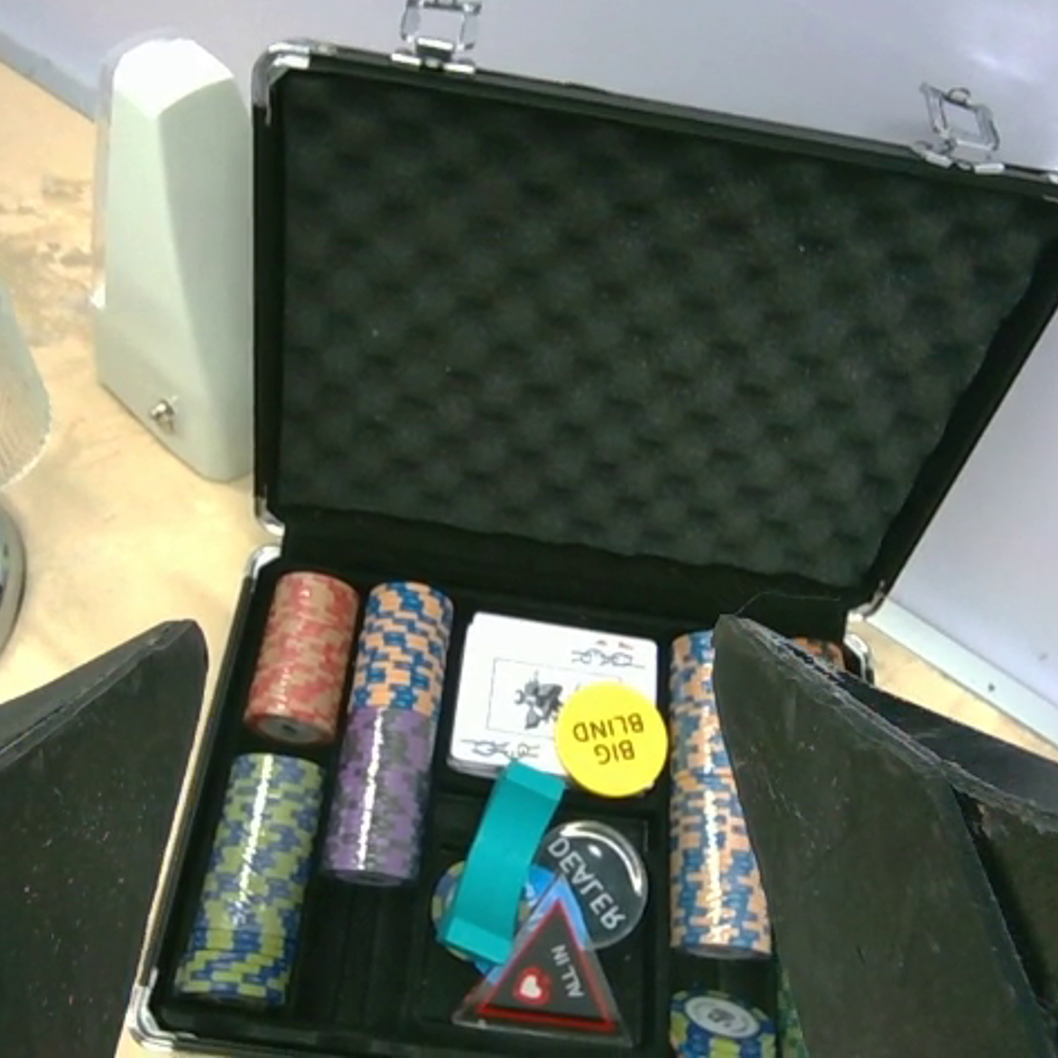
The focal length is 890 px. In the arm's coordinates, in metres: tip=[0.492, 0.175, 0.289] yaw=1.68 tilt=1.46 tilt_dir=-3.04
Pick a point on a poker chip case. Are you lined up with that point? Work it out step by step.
Poker chip case: at (617, 364)
Going straight down, the gripper lands at: (390, 913)
Offset right in the image ≈ 0.079 m
Offset up in the image ≈ 0.190 m
Image right, in the arm's axes = (cos(yaw), sin(yaw)) = (cos(1.68), sin(1.68)) = (-0.109, 0.994)
Image up, in the arm's axes = (-sin(yaw), cos(yaw)) = (-0.994, -0.109)
Move = offset right × image right + offset up × image up = 0.079 × (-0.109, 0.994) + 0.190 × (-0.994, -0.109) = (-0.197, 0.058) m
Target = tip + move = (0.492, 0.175) + (-0.197, 0.058) = (0.295, 0.233) m
Distance to move = √((-0.197)² + 0.058²) = 0.205 m
Lined up (within 0.02 m)? 0.205 ≥ 0.02, so no
